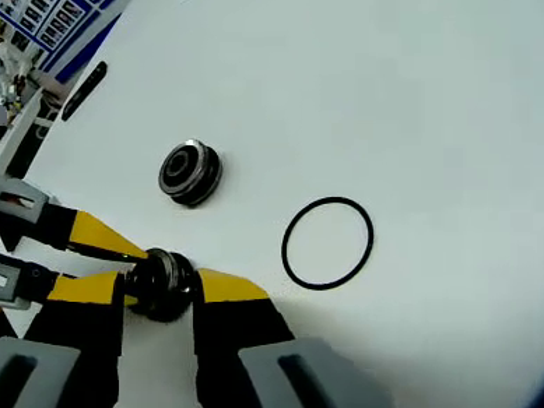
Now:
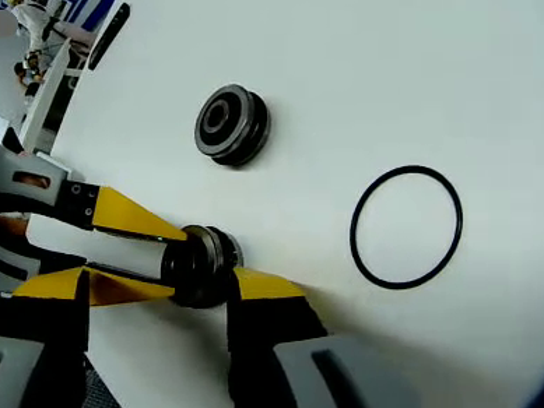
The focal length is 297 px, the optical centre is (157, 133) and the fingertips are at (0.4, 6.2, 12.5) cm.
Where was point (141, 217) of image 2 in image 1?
[112, 238]
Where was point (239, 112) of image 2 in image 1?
[196, 161]
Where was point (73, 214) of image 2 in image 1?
[51, 232]
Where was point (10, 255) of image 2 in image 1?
out of view
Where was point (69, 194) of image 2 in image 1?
[49, 215]
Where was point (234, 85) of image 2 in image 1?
[194, 140]
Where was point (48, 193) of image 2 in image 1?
[31, 212]
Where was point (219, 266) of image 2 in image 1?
[174, 283]
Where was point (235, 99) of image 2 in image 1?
[194, 151]
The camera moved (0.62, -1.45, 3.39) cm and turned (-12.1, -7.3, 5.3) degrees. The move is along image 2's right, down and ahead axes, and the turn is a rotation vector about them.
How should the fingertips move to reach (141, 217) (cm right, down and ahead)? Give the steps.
Same point in image 1: (112, 238)
Lens distortion: small
Without the rotation = (112, 238) rotated by (12.1, 7.3, -5.3) degrees = (158, 173)
Disparity in y = 173 - 217 = -44 px
Pixels from centre = 173 - 133 = 40 px
Depth = (focal length * move down - pixels from centre * move ahead) / disparity = (297 * (-1.45) - 40 * 3.39) / (-44) = (-430.65 - 135.6) / (-44) = -566.25 / (-44) = 12.9 cm
Right of the camera = (x - centre x) * depth / focal length = (141 - 157) * 12.9 / 297 = -0.7 cm
Down from the camera = (y - centre y) * depth / focal length = (217 - 133) * 12.9 / 297 = 3.6 cm
Offset = (right, down, depth) - fingertips = (-0.7, 3.6, 12.9) - (0.4, 6.2, 12.5) = (-1.1, -2.6, 0.4) cm
Is that point where the fingertips would close? no
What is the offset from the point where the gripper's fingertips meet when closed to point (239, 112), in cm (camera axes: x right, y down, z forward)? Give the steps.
Same point in image 1: (196, 161)
Lens distortion: small
Without the rotation = (196, 161) rotated by (12.1, 7.3, -5.3) degrees = (235, 92)
Disparity in y = 92 - 112 = -20 px
Pixels from centre = 92 - 133 = -41 px
Depth = (focal length * move down - pixels from centre * move ahead) / disparity = (297 * (-1.45) - (-41) * 3.39) / (-20) = (-430.65 - (-138.99)) / (-20) = -291.66 / (-20) = 14.6 cm
Right of the camera = (x - centre x) * depth / focal length = (239 - 157) * 14.6 / 297 = 4.0 cm
Down from the camera = (y - centre y) * depth / focal length = (112 - 133) * 14.6 / 297 = -1.0 cm
Offset = (right, down, depth) - fingertips = (4.0, -1.0, 14.6) - (0.4, 6.2, 12.5) = (3.6, -7.2, 2.1) cm
Is that point where the fingertips would close? no
